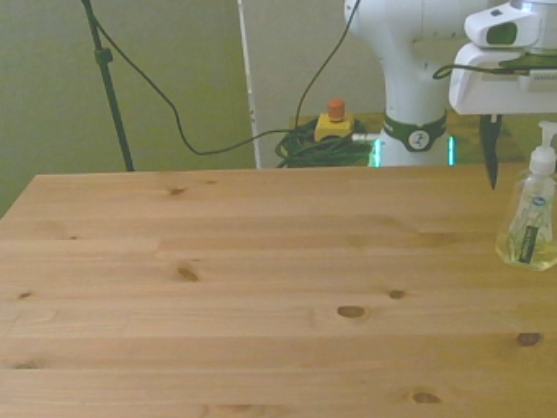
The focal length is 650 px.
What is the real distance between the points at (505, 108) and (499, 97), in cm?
1.6
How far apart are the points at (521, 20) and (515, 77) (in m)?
0.069
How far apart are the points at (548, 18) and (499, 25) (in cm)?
4.8
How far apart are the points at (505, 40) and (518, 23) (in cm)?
2.0
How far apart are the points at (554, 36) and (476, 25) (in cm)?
8.1
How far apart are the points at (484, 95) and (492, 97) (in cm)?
0.9
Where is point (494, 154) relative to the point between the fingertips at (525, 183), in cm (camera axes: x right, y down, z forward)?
-4.6, -3.3, -3.0
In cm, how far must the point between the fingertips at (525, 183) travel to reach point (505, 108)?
11.2
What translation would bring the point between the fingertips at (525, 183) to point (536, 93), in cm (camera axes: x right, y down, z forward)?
-1.0, -9.6, -7.3
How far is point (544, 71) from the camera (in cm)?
70.6
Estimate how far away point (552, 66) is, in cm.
70.3
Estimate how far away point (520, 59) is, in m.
0.693
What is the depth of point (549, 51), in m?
0.680
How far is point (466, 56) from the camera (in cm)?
69.3
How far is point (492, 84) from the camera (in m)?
0.710
